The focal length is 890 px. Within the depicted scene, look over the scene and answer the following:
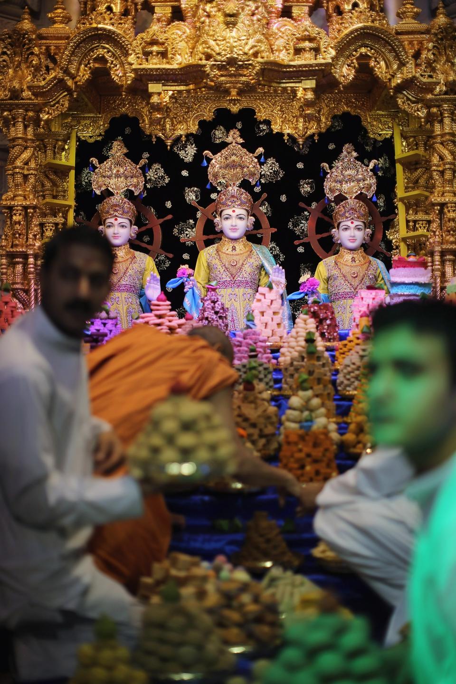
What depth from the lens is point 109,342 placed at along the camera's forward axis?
2635mm

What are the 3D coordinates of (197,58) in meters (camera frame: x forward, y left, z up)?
(7.52, 0.26, 2.40)

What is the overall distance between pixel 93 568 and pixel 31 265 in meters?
5.53

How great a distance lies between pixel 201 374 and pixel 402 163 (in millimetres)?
5822

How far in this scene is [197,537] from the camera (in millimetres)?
3348

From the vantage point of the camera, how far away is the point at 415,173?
7914mm

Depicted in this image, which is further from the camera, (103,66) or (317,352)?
(103,66)

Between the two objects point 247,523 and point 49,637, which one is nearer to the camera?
point 49,637

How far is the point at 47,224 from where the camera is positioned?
25.4ft

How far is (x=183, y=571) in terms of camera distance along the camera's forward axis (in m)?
2.15

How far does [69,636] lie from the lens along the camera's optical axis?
6.71 ft

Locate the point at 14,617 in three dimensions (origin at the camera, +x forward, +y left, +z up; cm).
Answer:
(207, 50, -64)

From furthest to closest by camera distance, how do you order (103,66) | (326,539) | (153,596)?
(103,66) > (326,539) > (153,596)

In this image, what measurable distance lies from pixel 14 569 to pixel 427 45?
6.70 m

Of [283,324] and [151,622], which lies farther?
[283,324]

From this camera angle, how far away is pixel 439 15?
7.68 meters

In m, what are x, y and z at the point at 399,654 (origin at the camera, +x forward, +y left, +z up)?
(1.74, -0.34, -0.61)

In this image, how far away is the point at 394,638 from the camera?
2.04m

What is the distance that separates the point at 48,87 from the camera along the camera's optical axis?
752cm

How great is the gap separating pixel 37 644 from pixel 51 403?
23.8 inches

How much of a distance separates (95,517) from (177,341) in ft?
3.13

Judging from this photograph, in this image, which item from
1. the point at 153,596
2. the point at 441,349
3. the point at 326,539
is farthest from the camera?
the point at 326,539

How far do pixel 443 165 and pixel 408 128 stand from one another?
2.34 ft
